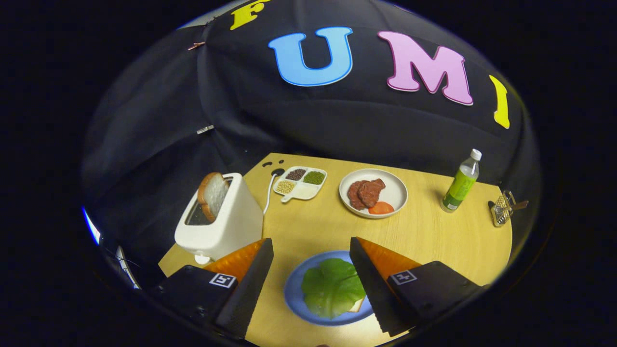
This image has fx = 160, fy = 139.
- What's the straight distance from the slice @ (212, 194) over to the blue plate @ (292, 294)? Reply in plain English.
- It's about 26.2 centimeters.
- The surface at (379, 148) is how far from the greens @ (332, 286)? Reply in plain English.
- Close to 56.4 centimeters.
- please estimate depth for the slice @ (212, 194)
Reply in plain English.
- Looks like 24.5 centimeters.
- Give an estimate of the distance between the toaster @ (224, 224) and the surface at (194, 101). Reply in plain English.
- Close to 80.7 centimeters.
- If you measured from the camera, would the toaster @ (224, 224) or the surface at (372, 94) be closer? Reply in plain English.
- The toaster @ (224, 224) sits closer.
- does the surface at (312, 217) sit closer to the lens than the blue plate @ (292, 294) does
(Y/N)
- N.
- For the greens @ (332, 286) and the surface at (379, 148), whose distance to the camera is larger? Reply in plain English.
- The surface at (379, 148) is the farther one.
